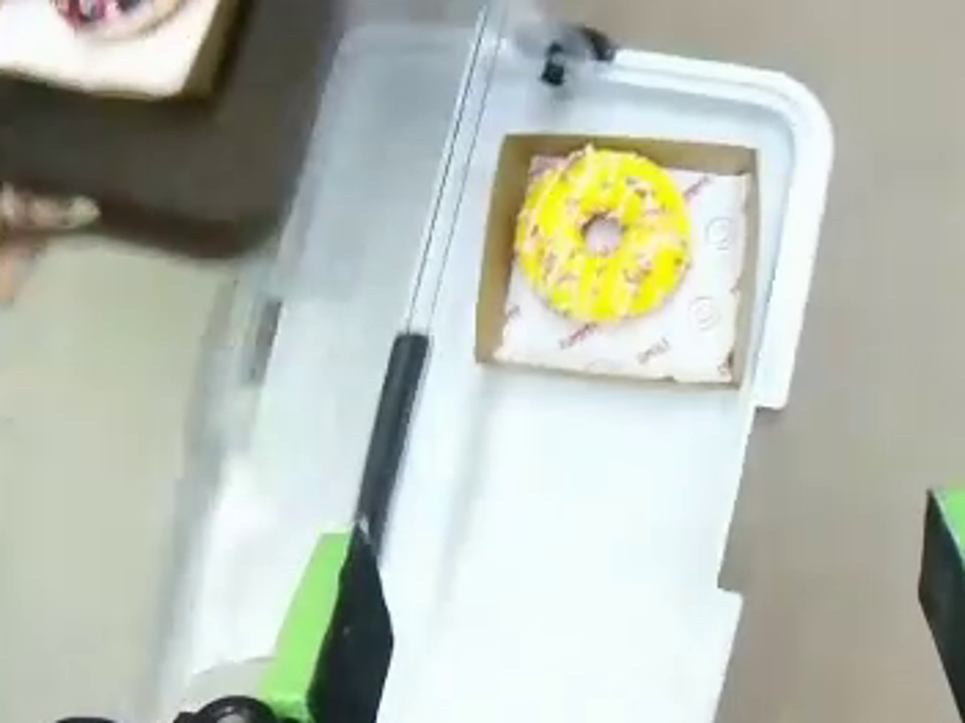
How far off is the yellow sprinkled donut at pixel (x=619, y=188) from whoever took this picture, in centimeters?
around 52.8 cm

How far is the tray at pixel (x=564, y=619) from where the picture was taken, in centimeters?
around 51.3 cm

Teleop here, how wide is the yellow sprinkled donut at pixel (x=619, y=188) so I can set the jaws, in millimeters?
around 91 mm

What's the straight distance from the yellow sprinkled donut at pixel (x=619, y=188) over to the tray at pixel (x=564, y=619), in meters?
around 0.236 m

